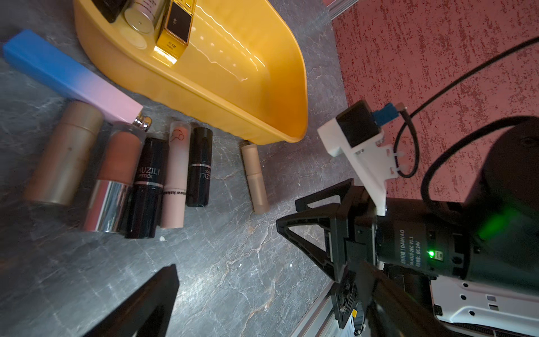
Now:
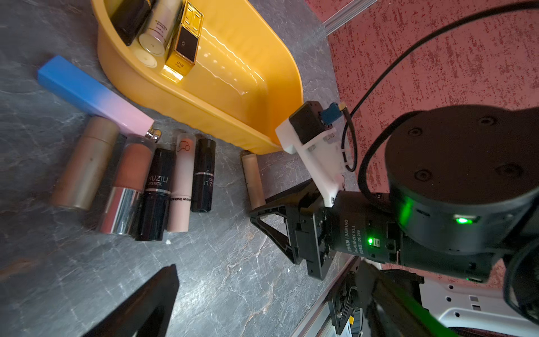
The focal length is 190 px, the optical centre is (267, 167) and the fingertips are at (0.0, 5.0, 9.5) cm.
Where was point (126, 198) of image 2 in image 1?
[113, 193]
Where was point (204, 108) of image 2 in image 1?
[202, 94]
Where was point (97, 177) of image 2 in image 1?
[78, 170]
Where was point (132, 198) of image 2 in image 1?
[119, 192]
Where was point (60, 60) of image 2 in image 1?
[31, 36]
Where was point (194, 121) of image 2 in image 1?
[189, 109]
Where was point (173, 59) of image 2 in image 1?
[164, 39]
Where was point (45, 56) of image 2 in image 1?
[12, 31]
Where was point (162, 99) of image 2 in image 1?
[154, 84]
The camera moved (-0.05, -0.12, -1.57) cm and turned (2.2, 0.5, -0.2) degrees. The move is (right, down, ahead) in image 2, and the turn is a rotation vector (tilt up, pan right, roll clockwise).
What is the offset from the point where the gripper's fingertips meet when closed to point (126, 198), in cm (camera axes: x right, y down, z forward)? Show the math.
Match in image 1: (113, 193)
Lens distortion: small
Corrected for the turn = (113, 193) rotated by (-2.2, -0.5, 0.2) degrees = (109, 200)
Disparity in x = 109 − 126 = -17 px
Pixels from centre = 109 − 267 = -158 px
Depth = (focal length × move right − pixels from centre × move ahead) ÷ disparity = (190 × (-0.05) − (-158) × (-1.57)) ÷ (-17) = (-9.5 − 248.06) ÷ (-17) = -257.56 ÷ (-17) = 15.2 cm
Right of the camera = (x − centre x) × depth ÷ focal length = (126 − 267) × 15.2 ÷ 190 = -11.3 cm
Down from the camera = (y − centre y) × depth ÷ focal length = (198 − 167) × 15.2 ÷ 190 = 2.5 cm
Offset = (right, down, depth) − fingertips = (-11.3, 2.5, 15.2) − (0.0, 5.0, 9.5) = (-11.3, -2.5, 5.7) cm
Between the fingers? no
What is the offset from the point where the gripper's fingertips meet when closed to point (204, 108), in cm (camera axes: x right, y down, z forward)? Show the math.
Match in image 1: (202, 94)
Lens distortion: small
Corrected for the turn = (202, 94) rotated by (-2.2, -0.5, 0.2) degrees = (201, 102)
Disparity in y = 102 − 108 = -6 px, too small to triangulate
Depth by eye ≈ 16.0 cm
Right of the camera ≈ -5.3 cm
Down from the camera ≈ -4.7 cm
Offset = (right, down, depth) − fingertips = (-5.3, -4.7, 16.0) − (0.0, 5.0, 9.5) = (-5.3, -9.7, 6.5) cm
Between the fingers? no
